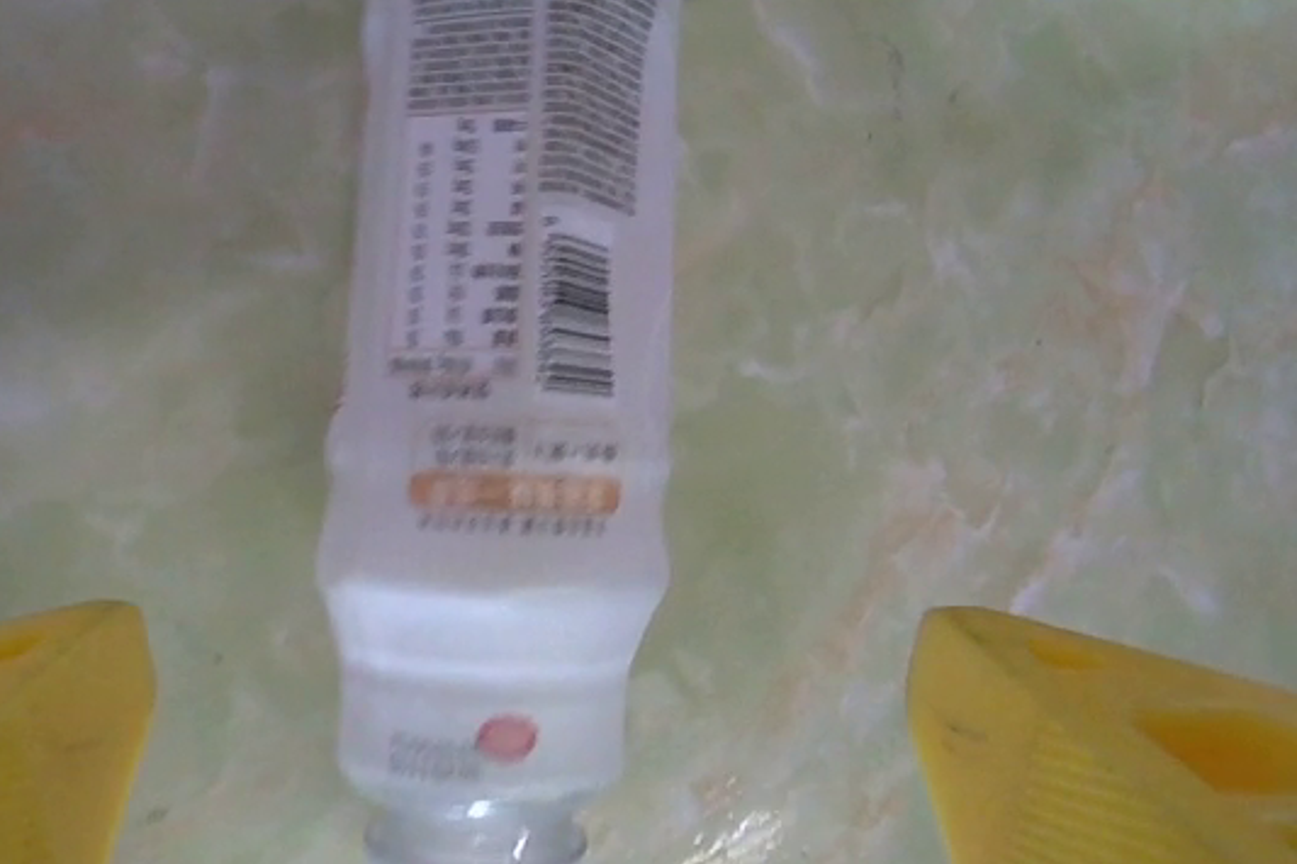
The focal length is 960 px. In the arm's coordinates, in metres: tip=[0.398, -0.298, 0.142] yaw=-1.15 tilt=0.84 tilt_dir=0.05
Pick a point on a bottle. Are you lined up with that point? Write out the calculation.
Bottle: pixel (495, 568)
Where the gripper would land if lowered straight down: (374, 571)
Offset right in the image ≈ 0.018 m
Offset up in the image ≈ 0.001 m
Image right, in the arm's axes = (cos(yaw), sin(yaw)) = (cos(-1.15), sin(-1.15)) = (0.408, -0.913)
Image up, in the arm's axes = (-sin(yaw), cos(yaw)) = (0.913, 0.408)
Move = offset right * image right + offset up * image up = 0.018 * (0.408, -0.913) + 0.001 * (0.913, 0.408) = (0.008, -0.016) m
New position = tip + move = (0.398, -0.298) + (0.008, -0.016) = (0.406, -0.314) m
Length of the move = sqrt(0.008^2 + (-0.016)^2) = 0.018 m
Lined up (within 0.02 m)? 0.018 < 0.02, so yes
